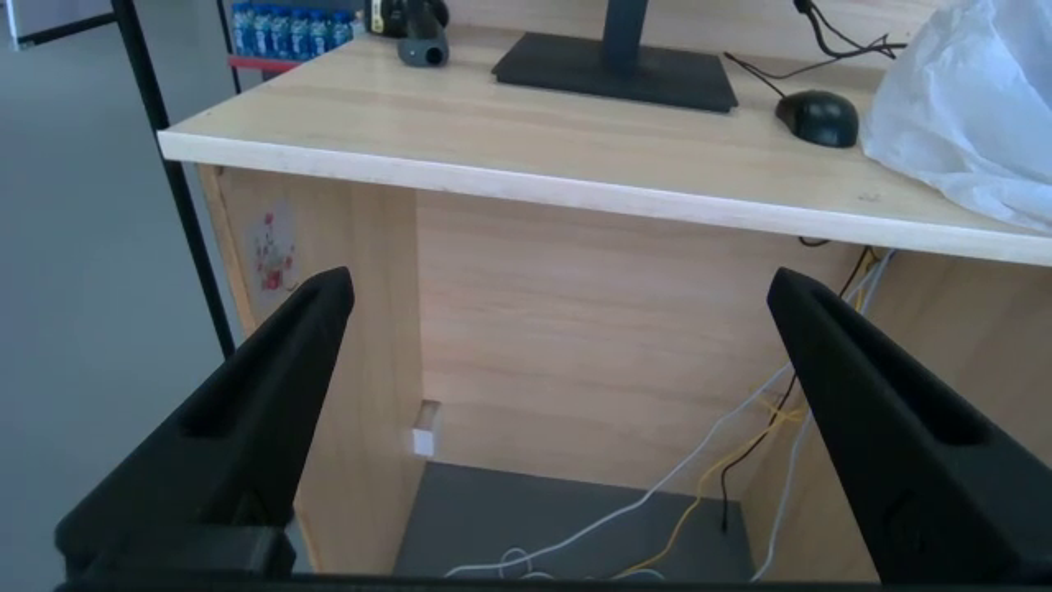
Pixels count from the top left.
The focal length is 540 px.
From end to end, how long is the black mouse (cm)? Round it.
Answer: approx. 7 cm
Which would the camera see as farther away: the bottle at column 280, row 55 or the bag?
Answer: the bottle
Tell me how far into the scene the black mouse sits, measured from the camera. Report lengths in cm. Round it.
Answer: approx. 44 cm
